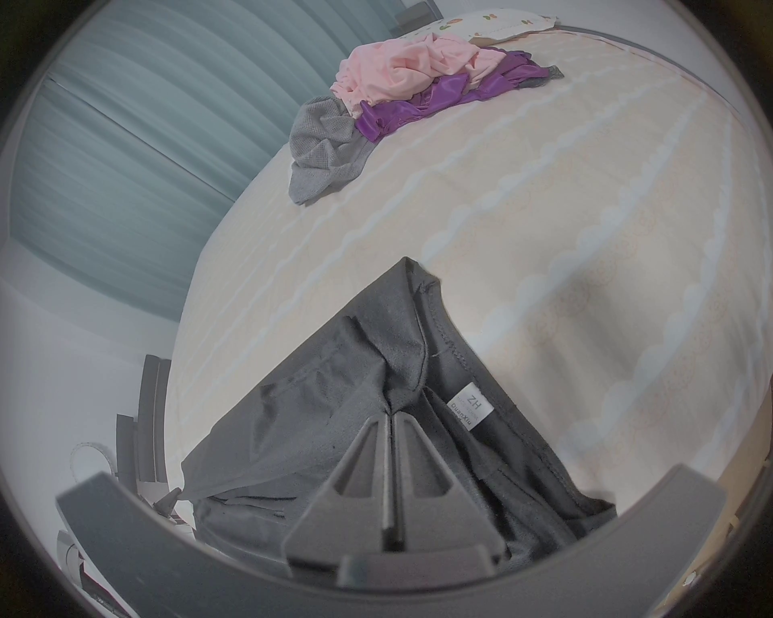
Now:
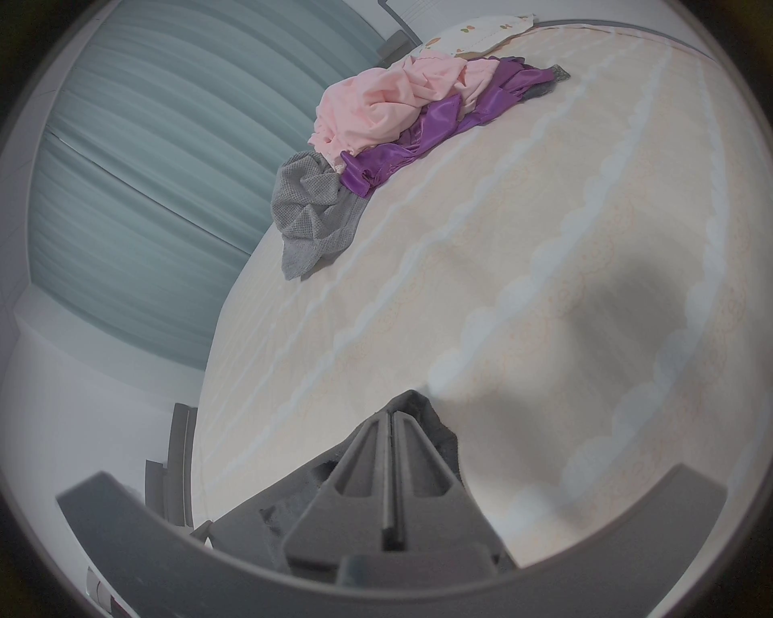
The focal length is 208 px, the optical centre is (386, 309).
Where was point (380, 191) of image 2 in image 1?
[388, 138]
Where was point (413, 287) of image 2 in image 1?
[414, 199]
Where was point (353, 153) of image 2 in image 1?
[370, 104]
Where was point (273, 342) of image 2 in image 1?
[274, 258]
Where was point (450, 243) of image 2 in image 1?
[444, 173]
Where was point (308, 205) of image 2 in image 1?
[325, 140]
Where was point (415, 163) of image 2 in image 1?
[421, 120]
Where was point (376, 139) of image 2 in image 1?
[392, 96]
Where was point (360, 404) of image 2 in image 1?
[366, 277]
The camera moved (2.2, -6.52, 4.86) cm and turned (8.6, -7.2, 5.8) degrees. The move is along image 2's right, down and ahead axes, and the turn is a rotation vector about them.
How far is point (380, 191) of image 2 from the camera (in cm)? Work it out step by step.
Match in image 1: (388, 138)
Lens distortion: too large to triangulate
Depth by eye ≈ 25.2 cm
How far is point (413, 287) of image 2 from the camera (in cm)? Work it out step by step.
Match in image 1: (414, 199)
Lens distortion: too large to triangulate
Depth by eye ≈ 14.7 cm
